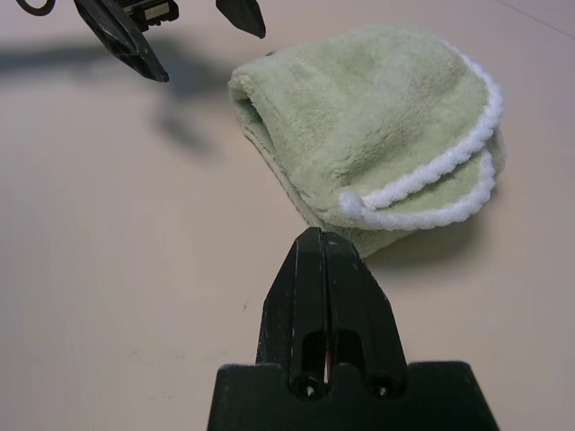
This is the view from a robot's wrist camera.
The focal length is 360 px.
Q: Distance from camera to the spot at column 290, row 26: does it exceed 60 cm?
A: no
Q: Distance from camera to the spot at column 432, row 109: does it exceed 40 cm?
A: no
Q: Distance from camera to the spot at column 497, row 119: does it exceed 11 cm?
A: yes
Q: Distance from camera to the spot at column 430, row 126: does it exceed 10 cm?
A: yes
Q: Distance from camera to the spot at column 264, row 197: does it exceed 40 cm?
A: no
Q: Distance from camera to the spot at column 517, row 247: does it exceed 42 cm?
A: no
